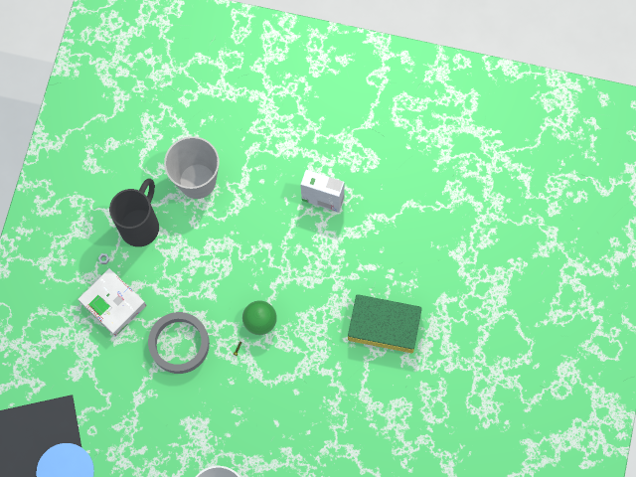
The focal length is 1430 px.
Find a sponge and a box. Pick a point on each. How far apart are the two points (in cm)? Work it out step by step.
Sponge: at (385, 323), depth ≈ 231.8 cm
Box: at (112, 302), depth ≈ 234.5 cm
Gap across the image ≈ 44.8 cm
Depth gap = 234.5 - 231.8 = 2.7 cm
Distance = √(gap across the image² + depth gap²) = √(44.8² + 2.7²) = 44.9 cm
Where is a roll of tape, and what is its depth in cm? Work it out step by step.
Location: (165, 323)
Edge pixels: (157, 321), (200, 364)
Size in the image = √((200 - 157)² + (364 - 321)²) = 61 px
Actual size ≈ 10.1 cm
Distance = focal length × actual size / size in the image = 1430 × 10.1 / 61 = 236.8 cm
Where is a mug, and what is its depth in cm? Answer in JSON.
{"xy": [135, 215], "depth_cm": 241.1}
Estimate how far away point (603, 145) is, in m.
2.437
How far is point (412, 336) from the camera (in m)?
2.312
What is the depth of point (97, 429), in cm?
231.7
